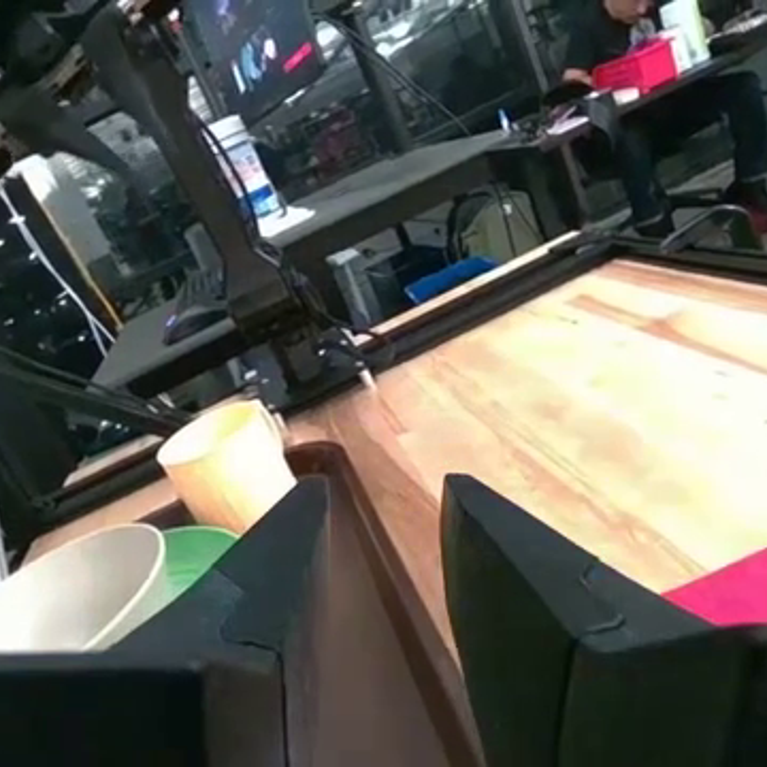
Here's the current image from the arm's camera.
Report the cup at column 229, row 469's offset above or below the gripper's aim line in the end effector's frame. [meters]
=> down: 0.183 m
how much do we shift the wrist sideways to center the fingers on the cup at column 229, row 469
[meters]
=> left: 0.076 m
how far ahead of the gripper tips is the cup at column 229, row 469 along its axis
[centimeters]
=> 35.9 cm
